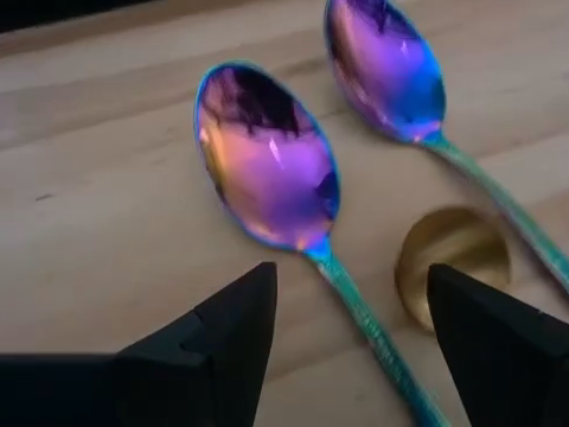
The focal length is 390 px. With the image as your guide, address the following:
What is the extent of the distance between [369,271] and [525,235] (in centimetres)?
5.6

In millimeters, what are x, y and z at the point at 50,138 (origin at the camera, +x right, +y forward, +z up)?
(-88, 154, 29)

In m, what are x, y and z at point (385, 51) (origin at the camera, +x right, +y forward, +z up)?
(0.037, 0.137, 0.059)

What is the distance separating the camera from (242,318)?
0.07 metres

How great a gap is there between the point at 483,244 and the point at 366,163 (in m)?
0.05

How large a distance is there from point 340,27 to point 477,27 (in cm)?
8.1

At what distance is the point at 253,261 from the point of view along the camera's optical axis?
5.01 inches

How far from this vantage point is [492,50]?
16.5 centimetres

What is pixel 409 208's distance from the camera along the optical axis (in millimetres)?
133

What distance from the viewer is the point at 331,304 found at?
0.392 ft

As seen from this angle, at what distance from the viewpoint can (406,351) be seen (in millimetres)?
111

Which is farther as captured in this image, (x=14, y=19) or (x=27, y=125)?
(x=14, y=19)

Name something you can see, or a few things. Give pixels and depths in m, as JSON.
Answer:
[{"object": "iridescent spoon", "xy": [269, 160], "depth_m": 0.119}]

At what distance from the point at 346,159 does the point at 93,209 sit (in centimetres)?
9.1

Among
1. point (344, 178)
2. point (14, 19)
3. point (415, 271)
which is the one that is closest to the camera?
point (415, 271)

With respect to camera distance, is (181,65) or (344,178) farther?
(181,65)

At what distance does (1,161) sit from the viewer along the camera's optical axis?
15.0cm

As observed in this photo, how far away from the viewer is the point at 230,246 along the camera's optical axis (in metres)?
0.13
